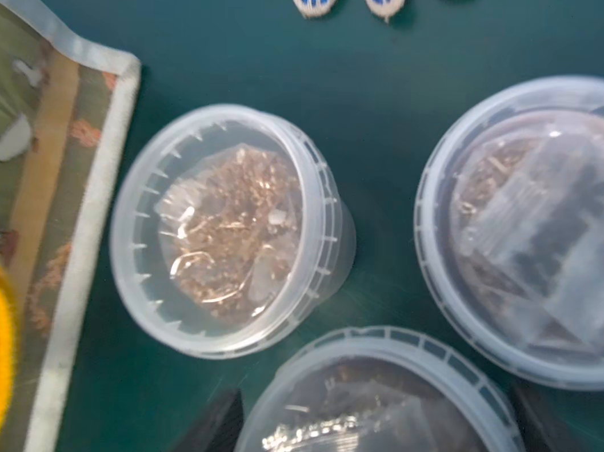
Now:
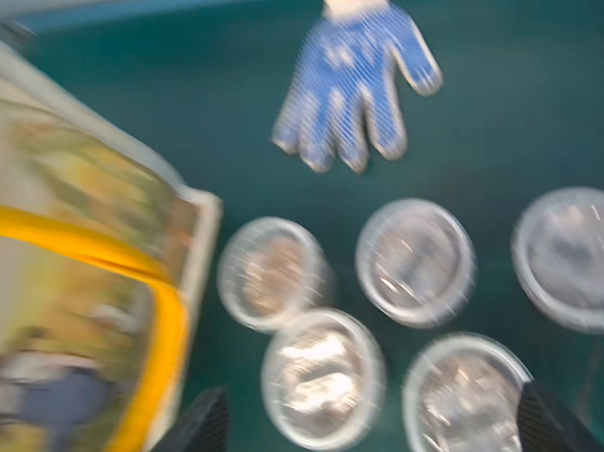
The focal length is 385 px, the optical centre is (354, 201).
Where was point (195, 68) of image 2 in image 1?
out of view
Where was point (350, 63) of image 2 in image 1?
out of view
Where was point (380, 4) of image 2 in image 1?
out of view
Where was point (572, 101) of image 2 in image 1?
out of view
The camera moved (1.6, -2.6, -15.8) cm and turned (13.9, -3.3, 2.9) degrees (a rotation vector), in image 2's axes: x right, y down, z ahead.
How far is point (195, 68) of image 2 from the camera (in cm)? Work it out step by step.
In image 1: out of view, so can't triangulate
Depth ≈ 50.7 cm
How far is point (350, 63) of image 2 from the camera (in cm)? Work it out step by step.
In image 1: out of view, so can't triangulate
Depth ≈ 41.0 cm
